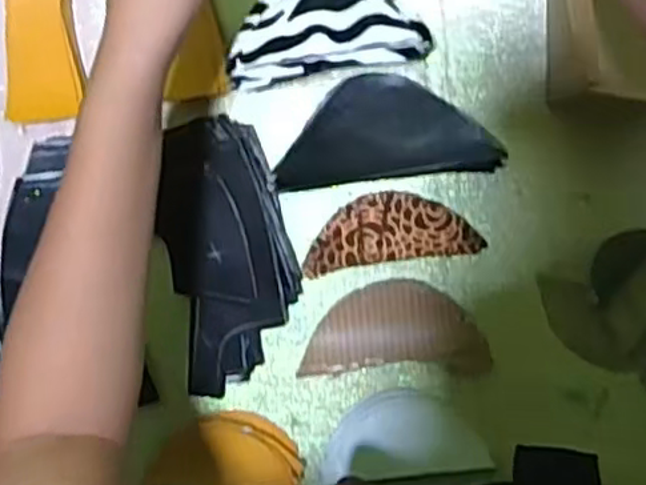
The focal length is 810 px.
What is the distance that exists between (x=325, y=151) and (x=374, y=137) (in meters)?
0.033

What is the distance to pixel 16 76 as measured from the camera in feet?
1.841

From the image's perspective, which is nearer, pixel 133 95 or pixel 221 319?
pixel 133 95

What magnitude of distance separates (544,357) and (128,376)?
0.304m

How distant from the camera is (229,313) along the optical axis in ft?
1.839

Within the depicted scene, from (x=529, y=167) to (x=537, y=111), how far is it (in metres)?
0.038

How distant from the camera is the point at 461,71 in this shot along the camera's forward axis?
0.556 meters

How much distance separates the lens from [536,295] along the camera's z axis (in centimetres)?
56.4

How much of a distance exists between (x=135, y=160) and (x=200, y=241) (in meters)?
0.180

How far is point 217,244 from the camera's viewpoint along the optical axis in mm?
551

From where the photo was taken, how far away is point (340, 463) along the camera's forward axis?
554 millimetres

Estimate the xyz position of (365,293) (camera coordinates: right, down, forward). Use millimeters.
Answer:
(29, 35, 560)

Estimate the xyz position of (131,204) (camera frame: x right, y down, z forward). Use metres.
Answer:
(-0.091, -0.018, 0.379)

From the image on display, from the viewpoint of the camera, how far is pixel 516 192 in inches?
21.92

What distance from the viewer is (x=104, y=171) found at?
37.0 cm

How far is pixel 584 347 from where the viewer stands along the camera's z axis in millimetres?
558

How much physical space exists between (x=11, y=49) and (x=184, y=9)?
24.8 cm

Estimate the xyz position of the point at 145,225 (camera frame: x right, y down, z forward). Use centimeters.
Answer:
(-8.6, -0.8, 39.0)

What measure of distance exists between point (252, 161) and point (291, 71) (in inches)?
3.04

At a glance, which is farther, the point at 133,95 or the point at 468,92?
the point at 468,92
